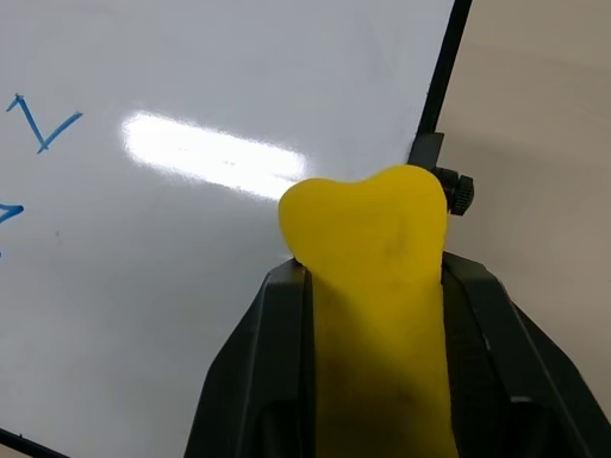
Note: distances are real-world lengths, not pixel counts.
Operator: How far would I have to move to get from the spot at pixel x=209, y=117 to the spot at pixel x=479, y=308 in a straight line? No need to be exact.
Robot: 12 centimetres
Operator: Is the spot at pixel x=44, y=229 out past 10 centimetres from the camera?
Robot: Yes
Operator: Tell which is farther away: the yellow eraser @ x=368, y=229 or the spot at pixel x=374, y=119.
Robot: The spot at pixel x=374, y=119
Operator: Looking at this photo, what's the depth of the spot at pixel x=209, y=117? No need to be exact.
Robot: 16 centimetres
Operator: What distance separates the spot at pixel x=374, y=119 from the yellow eraser @ x=368, y=229? No need to be exact.
Robot: 7 centimetres
Operator: The spot at pixel x=2, y=334 is how far from the camera? No need to be exact.
Robot: 17 centimetres
Operator: Measured from the camera, is the spot at pixel x=216, y=397 farther than the spot at pixel x=291, y=209?
Robot: No
Operator: Not the pixel distance, the real one: how far is the spot at pixel x=2, y=334 from the spot at pixel x=291, y=209? No need to be exact.
Robot: 14 centimetres
